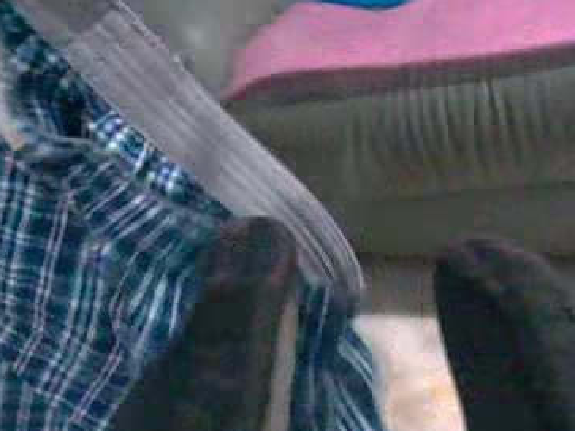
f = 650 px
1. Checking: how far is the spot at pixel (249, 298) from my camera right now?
around 0.073 metres
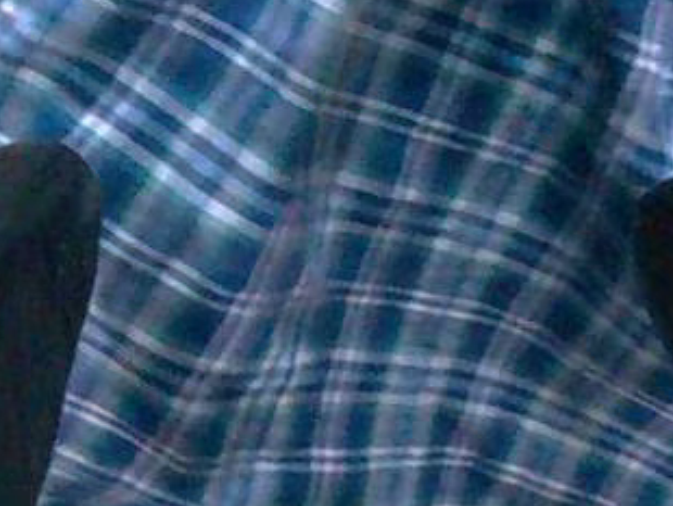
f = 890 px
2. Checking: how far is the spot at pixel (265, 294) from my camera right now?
around 0.155 metres
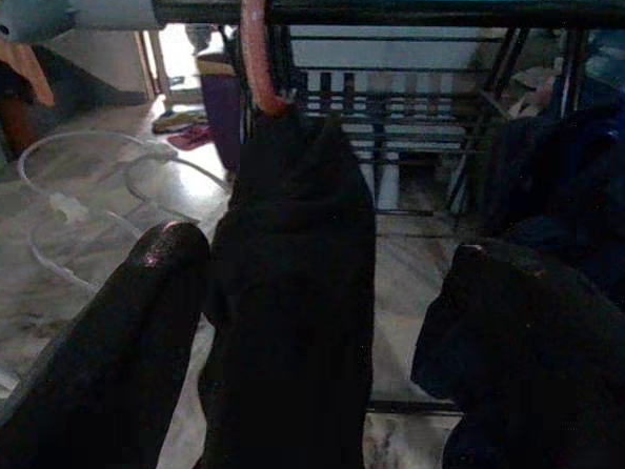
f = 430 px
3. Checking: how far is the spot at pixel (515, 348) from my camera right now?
around 0.079 metres
